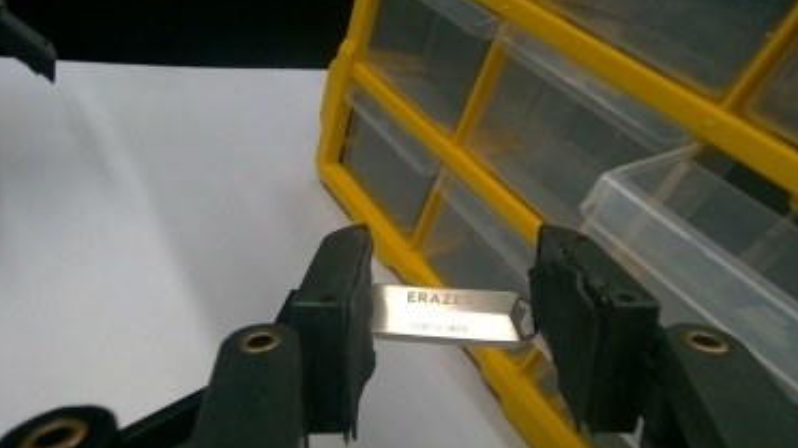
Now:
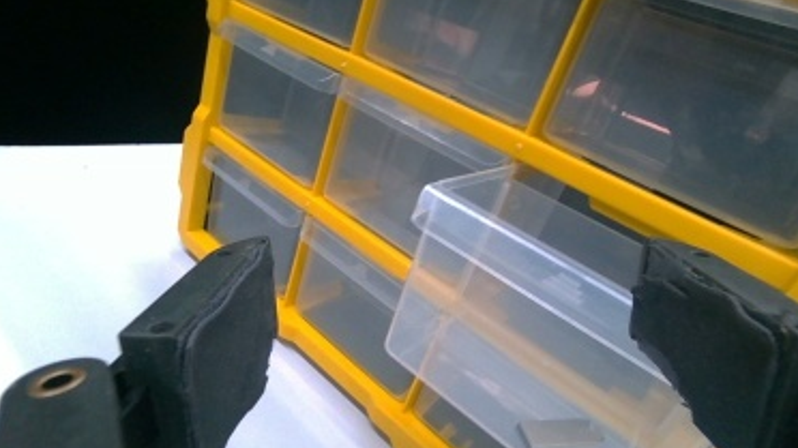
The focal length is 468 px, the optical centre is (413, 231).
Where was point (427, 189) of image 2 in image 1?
[605, 178]
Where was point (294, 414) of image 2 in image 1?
[411, 356]
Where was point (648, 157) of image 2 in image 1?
out of view
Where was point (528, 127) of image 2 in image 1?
[726, 101]
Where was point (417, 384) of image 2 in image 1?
[535, 352]
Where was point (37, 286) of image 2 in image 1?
[199, 203]
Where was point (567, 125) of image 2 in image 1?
[781, 103]
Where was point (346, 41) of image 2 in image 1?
out of view
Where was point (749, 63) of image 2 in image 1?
out of view
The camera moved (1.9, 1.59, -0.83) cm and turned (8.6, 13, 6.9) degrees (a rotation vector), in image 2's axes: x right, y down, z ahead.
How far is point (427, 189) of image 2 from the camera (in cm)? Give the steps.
Same point in image 1: (605, 178)
Lens distortion: small
With the camera's turn undone = (605, 178) rotated by (-8.6, -13, -6.9) degrees = (486, 235)
Disparity in x = 486 − 427 = 59 px
Pixels from centre = 486 − 413 = 73 px
Depth = (focal length × move right − pixels from centre × move ahead) ÷ disparity = (468 × 1.9 − 73 × (-0.83)) ÷ 59 = (889.2 − (-60.59)) ÷ 59 = 949.79 ÷ 59 = 16.1 cm
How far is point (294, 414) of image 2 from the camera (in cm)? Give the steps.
Same point in image 1: (411, 356)
Lens distortion: small
With the camera's turn undone = (411, 356) rotated by (-8.6, -13, -6.9) degrees = (321, 445)
Disparity in y = 445 − 414 = 31 px
Pixels from centre = 445 − 231 = 214 px
Depth = (focal length × move down − pixels from centre × move ahead) ÷ disparity = (468 × 1.59 − 214 × (-0.83)) ÷ 31 = (744.12 − (-177.62)) ÷ 31 = 921.74 ÷ 31 = 29.7 cm
